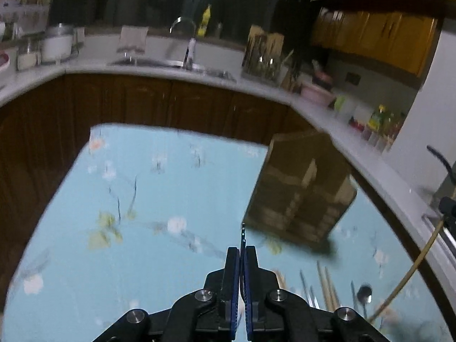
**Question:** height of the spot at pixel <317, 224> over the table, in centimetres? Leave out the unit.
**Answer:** 5.9

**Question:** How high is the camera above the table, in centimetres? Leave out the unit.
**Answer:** 25.7

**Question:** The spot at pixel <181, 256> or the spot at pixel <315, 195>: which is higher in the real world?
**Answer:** spot at pixel <315, 195>

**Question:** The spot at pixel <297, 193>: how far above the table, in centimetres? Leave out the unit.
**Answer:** 9.8

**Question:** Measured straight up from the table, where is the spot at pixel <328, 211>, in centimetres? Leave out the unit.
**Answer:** 9.0

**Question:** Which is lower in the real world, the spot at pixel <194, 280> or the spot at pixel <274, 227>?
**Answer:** spot at pixel <194, 280>

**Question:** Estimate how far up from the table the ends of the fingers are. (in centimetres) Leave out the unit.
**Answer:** 15.3

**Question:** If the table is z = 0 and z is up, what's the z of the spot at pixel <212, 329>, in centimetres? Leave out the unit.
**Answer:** 18.2

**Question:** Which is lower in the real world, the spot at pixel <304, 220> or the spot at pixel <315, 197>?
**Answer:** spot at pixel <304, 220>

